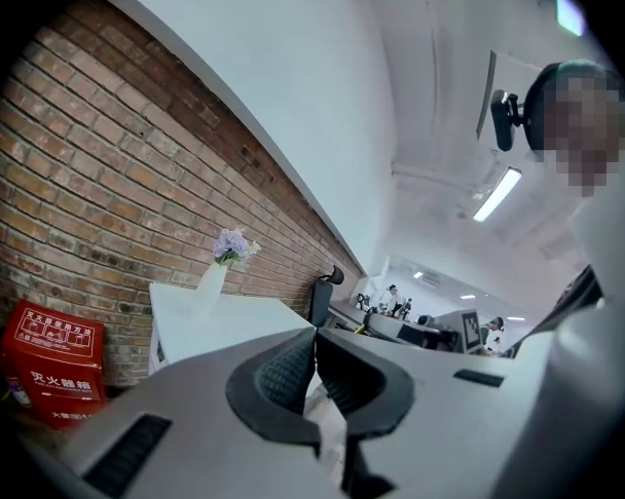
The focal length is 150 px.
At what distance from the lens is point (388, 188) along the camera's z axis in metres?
2.127

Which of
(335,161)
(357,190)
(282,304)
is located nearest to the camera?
(335,161)

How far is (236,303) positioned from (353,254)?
1401mm

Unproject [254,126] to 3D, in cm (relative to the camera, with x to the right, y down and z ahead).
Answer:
(-21.5, -45.3, 46.9)

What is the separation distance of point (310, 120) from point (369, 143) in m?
0.803

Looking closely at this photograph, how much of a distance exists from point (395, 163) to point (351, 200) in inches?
55.78

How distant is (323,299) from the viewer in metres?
1.527

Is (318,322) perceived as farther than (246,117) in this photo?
Yes

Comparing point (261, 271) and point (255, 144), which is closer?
point (255, 144)

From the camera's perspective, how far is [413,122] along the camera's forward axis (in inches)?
55.05

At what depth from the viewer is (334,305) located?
80.02 inches

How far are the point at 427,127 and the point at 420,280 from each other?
14.835ft

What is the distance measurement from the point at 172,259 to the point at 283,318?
0.627m

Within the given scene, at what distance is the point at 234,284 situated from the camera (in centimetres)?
77.8

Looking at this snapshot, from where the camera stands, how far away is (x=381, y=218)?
241.6 cm

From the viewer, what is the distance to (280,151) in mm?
566

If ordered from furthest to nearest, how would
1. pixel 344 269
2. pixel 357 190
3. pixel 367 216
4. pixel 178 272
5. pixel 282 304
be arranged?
pixel 344 269, pixel 367 216, pixel 357 190, pixel 282 304, pixel 178 272

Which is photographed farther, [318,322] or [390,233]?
[390,233]

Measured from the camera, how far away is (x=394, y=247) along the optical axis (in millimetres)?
3367

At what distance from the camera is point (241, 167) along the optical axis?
0.593 m

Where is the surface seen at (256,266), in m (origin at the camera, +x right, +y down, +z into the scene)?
(-0.323, 0.097, 0.863)

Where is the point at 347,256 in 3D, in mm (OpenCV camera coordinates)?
(493, 93, 2120)

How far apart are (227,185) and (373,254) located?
106.54 inches
